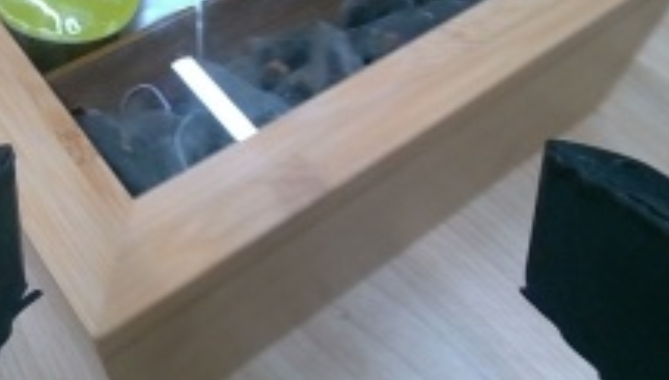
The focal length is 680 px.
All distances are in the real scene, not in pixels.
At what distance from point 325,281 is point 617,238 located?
0.442ft

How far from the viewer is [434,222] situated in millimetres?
255

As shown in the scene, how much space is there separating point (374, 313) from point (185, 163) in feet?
0.31

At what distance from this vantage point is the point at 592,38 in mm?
222

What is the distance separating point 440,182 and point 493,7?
5.4 centimetres

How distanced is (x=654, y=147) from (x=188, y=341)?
0.708 feet

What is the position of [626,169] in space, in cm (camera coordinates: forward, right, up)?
(8.9, 3.5, 0.3)

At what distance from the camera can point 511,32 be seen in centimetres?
19.7

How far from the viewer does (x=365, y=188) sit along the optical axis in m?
0.17

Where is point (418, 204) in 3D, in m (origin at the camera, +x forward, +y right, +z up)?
(0.222, 0.025, -0.004)

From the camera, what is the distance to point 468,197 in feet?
0.86

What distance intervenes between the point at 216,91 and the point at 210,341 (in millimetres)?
69

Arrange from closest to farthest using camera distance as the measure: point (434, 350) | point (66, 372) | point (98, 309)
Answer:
point (98, 309) → point (66, 372) → point (434, 350)

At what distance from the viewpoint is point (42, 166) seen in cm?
14.9

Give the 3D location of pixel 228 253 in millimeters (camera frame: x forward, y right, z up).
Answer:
(146, -23, -14)

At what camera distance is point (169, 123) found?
0.19m

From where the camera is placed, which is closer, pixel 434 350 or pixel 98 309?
pixel 98 309

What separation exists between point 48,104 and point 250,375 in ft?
0.36

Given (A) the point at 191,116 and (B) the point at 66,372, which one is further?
(B) the point at 66,372

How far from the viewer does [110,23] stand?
0.21 meters

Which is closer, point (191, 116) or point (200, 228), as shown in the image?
point (200, 228)

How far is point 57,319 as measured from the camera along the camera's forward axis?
0.22m

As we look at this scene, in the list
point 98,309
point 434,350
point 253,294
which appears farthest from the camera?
point 434,350
